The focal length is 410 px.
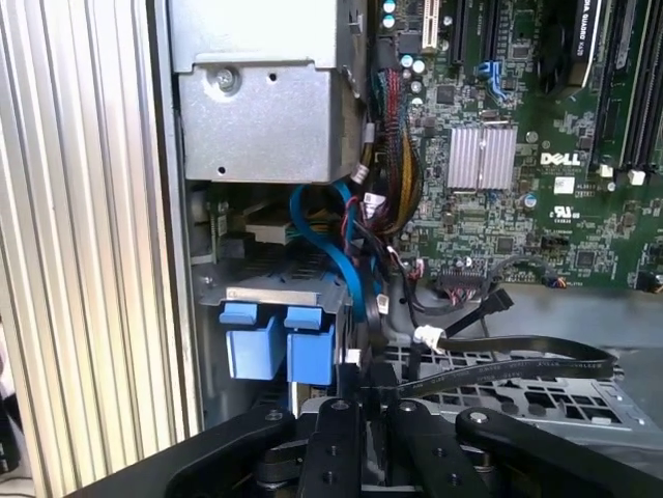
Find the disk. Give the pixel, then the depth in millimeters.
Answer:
(256, 348), 199 millimeters

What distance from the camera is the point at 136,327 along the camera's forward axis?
38.9cm

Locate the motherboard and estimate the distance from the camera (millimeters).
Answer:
(517, 197), 292 millimeters

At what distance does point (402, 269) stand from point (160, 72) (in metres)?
0.214

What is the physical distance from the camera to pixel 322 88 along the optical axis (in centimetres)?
15.7

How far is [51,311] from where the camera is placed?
40.4 centimetres

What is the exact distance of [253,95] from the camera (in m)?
0.162

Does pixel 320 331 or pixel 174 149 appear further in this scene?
pixel 320 331

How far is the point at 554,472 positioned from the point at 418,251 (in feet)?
0.768

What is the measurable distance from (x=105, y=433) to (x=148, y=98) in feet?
1.118

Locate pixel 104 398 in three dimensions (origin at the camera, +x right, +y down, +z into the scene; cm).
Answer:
(-23.3, 14.8, 41.4)

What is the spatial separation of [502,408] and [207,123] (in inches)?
9.37

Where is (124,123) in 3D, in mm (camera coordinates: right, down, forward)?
(-176, -110, 344)

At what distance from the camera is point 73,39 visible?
334 mm

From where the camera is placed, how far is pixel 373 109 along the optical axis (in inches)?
11.48

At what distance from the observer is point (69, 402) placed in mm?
423

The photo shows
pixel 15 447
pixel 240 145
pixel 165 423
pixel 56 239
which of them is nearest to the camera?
pixel 240 145

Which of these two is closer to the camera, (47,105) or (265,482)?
(265,482)

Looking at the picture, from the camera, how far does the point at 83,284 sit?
39.1cm

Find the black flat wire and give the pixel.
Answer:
(517,365)
